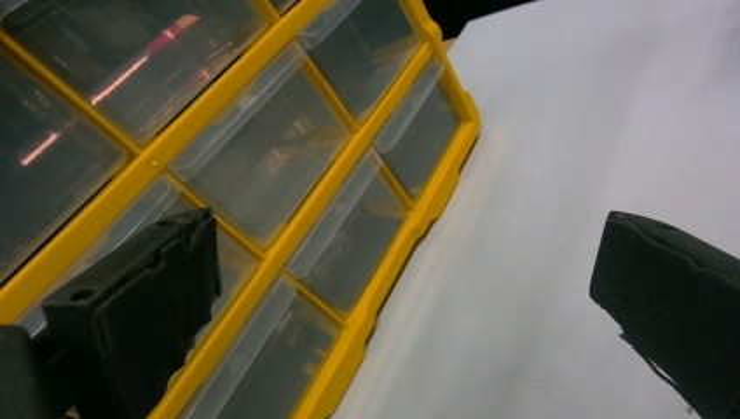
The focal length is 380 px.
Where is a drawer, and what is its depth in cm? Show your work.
Position in the image: (342, 248)
Edge pixels: (315, 292), (389, 186)
Apparent size = √((389 − 315)² + (292 − 186)²) = 129 px
Physical size ≈ 10.9 cm
Distance from the camera = focal length × physical size ÷ apparent size = 380 × 10.9 ÷ 129 = 32.1 cm
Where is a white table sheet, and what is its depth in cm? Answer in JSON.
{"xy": [599, 79], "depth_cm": 36.8}
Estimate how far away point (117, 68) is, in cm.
18.8
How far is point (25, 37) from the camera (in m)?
0.166
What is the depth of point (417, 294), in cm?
31.6
